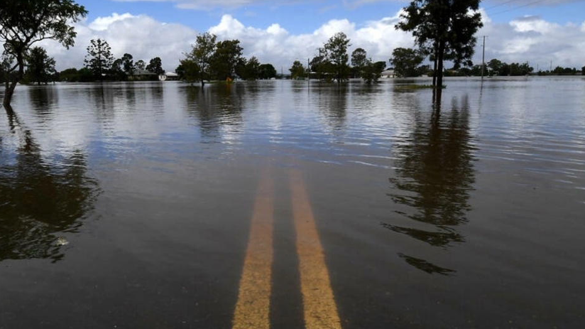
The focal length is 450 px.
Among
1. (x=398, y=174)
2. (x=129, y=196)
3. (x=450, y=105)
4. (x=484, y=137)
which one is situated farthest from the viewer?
(x=450, y=105)

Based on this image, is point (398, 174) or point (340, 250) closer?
point (340, 250)

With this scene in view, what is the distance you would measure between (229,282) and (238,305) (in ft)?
1.58

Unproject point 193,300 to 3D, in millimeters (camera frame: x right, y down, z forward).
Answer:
(-837, 1151, 3855)

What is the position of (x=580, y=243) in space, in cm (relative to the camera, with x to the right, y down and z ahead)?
(326, 89, 512)

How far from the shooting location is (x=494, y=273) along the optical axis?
432cm

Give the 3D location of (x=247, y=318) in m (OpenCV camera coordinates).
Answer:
(-0.35, 1.20, 3.56)

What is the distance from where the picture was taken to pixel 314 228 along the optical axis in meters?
5.76

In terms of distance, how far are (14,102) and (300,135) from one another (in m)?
33.9

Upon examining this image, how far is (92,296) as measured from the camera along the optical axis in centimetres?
394

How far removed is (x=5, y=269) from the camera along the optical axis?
4.55m

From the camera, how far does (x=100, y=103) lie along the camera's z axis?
1368 inches

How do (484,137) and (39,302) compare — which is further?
(484,137)

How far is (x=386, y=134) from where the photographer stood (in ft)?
49.3

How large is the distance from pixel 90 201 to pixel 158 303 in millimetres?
3822

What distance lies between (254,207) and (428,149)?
662 centimetres

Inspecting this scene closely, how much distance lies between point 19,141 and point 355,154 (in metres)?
10.3

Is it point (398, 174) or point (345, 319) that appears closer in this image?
point (345, 319)

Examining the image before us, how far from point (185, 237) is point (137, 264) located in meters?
0.87

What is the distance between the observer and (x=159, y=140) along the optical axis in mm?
13729

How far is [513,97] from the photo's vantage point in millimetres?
37997

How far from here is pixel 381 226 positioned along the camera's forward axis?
226 inches

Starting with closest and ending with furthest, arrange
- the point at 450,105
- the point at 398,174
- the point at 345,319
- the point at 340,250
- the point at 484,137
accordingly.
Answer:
the point at 345,319, the point at 340,250, the point at 398,174, the point at 484,137, the point at 450,105
